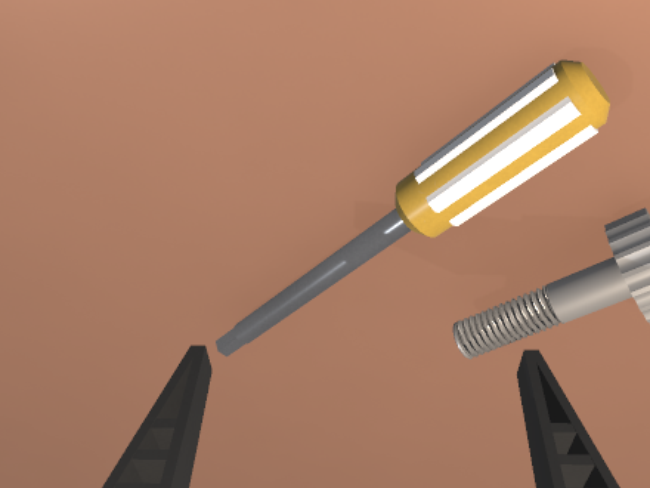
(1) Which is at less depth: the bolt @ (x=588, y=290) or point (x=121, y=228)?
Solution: bolt @ (x=588, y=290)
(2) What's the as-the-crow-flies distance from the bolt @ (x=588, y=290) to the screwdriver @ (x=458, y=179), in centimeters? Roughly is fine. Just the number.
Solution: 5
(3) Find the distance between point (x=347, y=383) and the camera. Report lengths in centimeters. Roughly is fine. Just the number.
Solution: 23
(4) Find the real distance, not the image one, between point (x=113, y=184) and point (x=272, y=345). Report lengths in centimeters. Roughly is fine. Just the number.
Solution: 8
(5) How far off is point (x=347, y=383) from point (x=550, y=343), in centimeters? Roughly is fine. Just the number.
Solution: 7
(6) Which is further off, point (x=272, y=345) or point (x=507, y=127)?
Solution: point (x=272, y=345)
